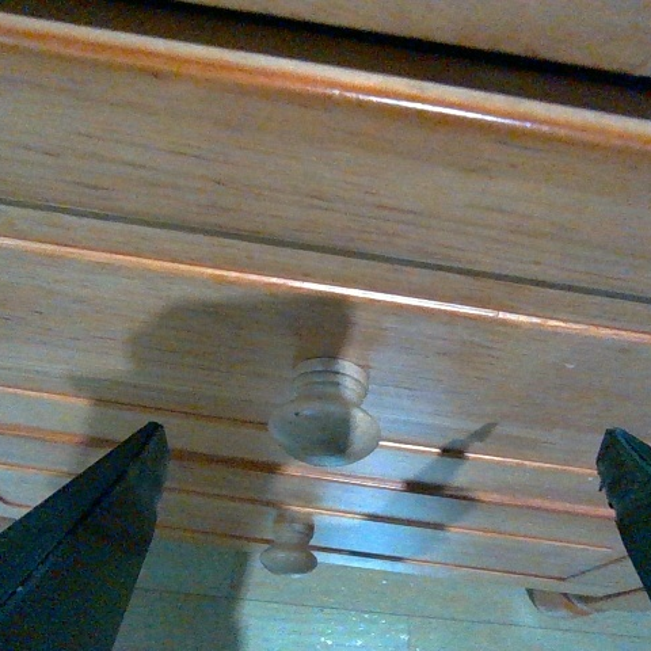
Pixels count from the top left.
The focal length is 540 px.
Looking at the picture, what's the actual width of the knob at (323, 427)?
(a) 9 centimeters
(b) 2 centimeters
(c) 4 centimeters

b

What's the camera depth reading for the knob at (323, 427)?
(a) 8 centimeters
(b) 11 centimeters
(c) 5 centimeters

b

